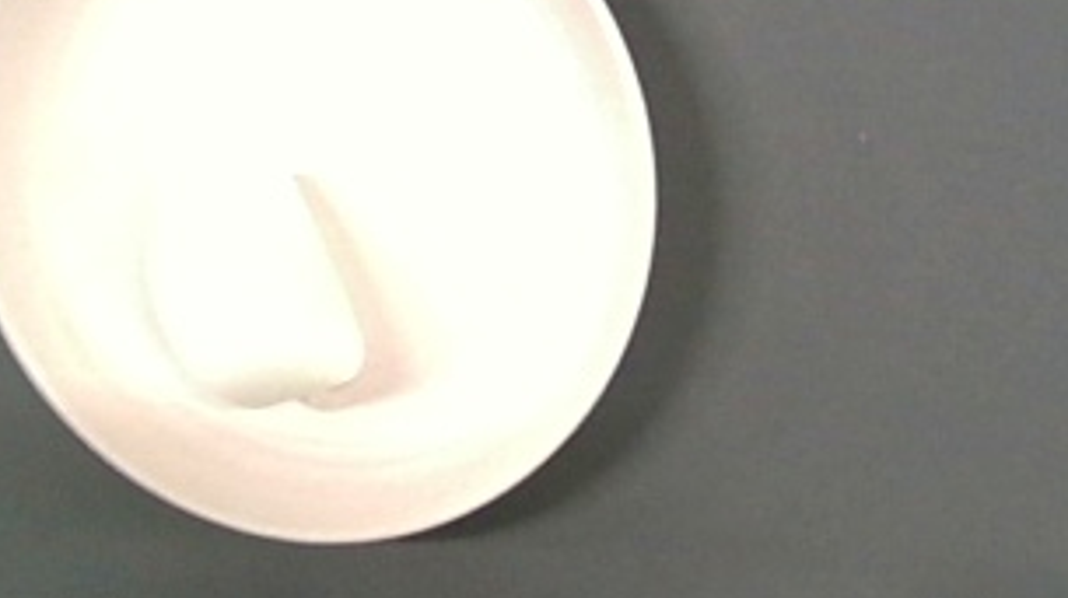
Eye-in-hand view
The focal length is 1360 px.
Query: How wide do my fingers need to spread to hold the bun? Tell me briefly.
Result: Just about 5.1 centimetres.
Query: Give the depth of the plate relative to the camera. Tell me briefly.
Result: It's about 37.5 centimetres away.
